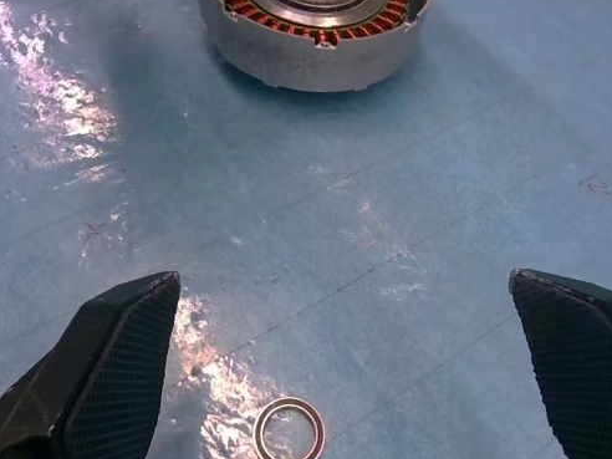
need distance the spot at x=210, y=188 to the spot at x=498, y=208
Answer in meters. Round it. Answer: 0.11 meters
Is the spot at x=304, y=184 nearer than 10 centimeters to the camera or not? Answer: no
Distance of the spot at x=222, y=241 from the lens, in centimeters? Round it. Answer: 17 centimeters
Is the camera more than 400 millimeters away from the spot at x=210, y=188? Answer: no
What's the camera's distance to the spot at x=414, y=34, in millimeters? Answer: 202 millimeters
